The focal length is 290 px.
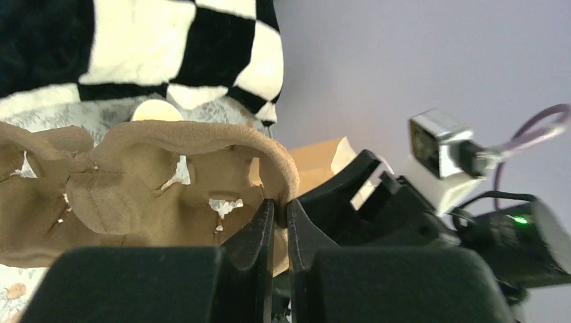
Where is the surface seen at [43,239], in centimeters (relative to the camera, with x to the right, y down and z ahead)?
(-12.5, 3.8, 14.7)

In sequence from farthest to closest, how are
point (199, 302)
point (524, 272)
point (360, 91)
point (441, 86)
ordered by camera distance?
1. point (360, 91)
2. point (441, 86)
3. point (524, 272)
4. point (199, 302)

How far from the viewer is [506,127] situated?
0.610 m

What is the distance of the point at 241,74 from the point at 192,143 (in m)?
0.519

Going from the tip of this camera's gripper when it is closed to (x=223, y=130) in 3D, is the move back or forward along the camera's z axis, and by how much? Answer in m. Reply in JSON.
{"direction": "back", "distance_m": 0.030}

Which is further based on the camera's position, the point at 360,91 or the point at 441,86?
the point at 360,91

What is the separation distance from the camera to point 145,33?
41.9 cm

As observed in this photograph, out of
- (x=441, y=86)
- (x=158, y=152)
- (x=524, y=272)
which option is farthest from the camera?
(x=441, y=86)

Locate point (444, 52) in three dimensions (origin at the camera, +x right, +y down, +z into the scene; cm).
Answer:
(35.9, -25.5, 65.3)

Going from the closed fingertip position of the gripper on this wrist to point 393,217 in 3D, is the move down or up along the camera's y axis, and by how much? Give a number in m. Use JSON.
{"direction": "down", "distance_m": 0.022}

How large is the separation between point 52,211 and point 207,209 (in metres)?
0.083

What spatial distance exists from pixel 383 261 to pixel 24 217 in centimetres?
19.0

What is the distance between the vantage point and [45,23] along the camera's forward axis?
33.8 centimetres

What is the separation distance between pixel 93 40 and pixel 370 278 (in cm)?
47.0

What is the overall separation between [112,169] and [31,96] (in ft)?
1.263

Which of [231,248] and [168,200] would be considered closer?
[231,248]

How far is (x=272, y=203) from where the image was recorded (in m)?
0.133

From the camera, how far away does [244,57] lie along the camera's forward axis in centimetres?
58.4

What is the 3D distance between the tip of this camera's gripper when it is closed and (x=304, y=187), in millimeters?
470

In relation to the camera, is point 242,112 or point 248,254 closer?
point 248,254

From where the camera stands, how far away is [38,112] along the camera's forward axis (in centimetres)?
43.1

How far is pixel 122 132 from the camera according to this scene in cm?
12.4

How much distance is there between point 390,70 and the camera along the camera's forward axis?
72.2 cm

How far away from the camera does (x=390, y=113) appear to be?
2.430 feet

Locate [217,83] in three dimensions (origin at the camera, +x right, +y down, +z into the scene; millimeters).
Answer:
(-140, -165, 585)

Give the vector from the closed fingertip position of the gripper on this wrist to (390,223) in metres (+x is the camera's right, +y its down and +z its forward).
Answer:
(0.083, 0.027, 0.076)

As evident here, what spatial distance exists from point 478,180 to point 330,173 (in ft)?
1.200
